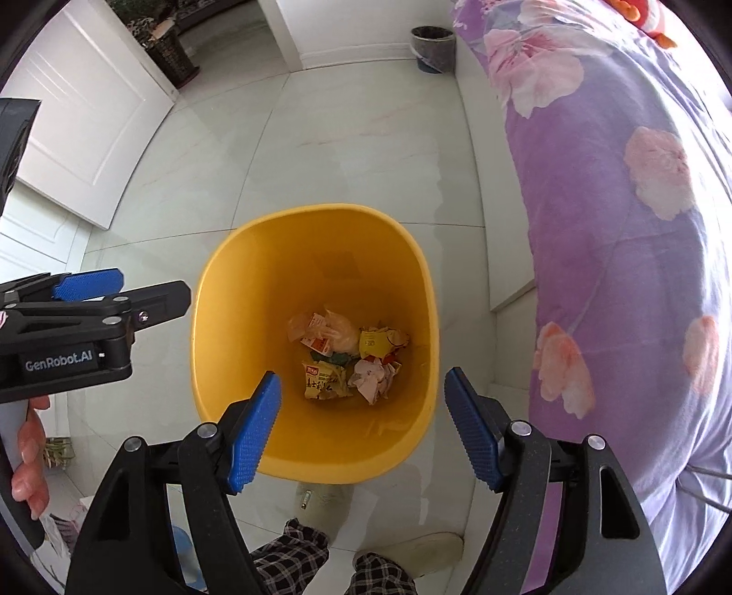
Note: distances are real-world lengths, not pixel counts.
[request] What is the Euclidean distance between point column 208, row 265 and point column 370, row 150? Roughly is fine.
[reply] 0.61 m.
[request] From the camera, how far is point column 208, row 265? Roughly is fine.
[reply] 0.23 m.
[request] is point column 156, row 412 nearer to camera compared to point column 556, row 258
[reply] No.
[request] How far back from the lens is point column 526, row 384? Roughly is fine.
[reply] 0.35 m.
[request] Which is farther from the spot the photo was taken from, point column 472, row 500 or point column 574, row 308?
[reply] Point column 472, row 500.
